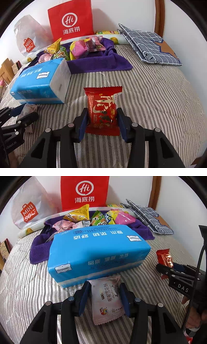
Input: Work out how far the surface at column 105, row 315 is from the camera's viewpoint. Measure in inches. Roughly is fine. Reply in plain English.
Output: Relative to the camera, the surface at column 105, row 315 sits at a depth of 3 inches.
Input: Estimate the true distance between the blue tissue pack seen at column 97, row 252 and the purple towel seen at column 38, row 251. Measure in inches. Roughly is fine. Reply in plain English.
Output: The 3D distance between the blue tissue pack seen at column 97, row 252 and the purple towel seen at column 38, row 251 comes to 5 inches.
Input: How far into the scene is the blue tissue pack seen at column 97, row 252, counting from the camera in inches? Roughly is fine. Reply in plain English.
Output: Seen from the camera, the blue tissue pack seen at column 97, row 252 lies at a depth of 4 inches.
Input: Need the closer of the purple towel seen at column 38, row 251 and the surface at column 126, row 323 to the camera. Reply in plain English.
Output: Between the purple towel seen at column 38, row 251 and the surface at column 126, row 323, the lens is nearest to the surface at column 126, row 323.
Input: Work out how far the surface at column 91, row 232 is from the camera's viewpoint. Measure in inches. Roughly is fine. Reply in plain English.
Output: Relative to the camera, the surface at column 91, row 232 sits at a depth of 4 inches.
